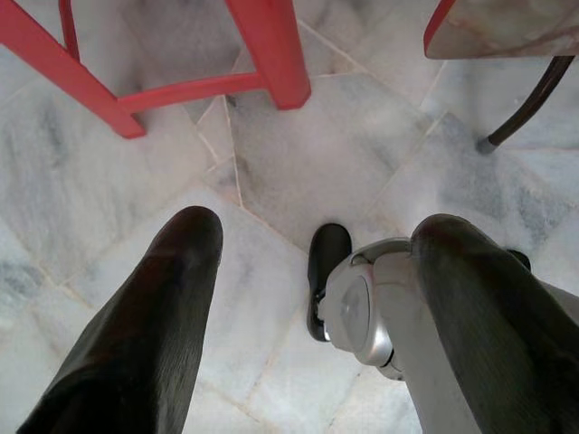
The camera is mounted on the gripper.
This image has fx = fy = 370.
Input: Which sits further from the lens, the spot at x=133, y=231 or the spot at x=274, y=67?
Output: the spot at x=133, y=231
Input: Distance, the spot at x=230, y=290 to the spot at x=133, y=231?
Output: 20 cm
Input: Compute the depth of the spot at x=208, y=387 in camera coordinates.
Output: 64 cm
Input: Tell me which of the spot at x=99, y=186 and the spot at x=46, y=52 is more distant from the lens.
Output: the spot at x=99, y=186
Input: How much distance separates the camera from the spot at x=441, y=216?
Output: 10 cm
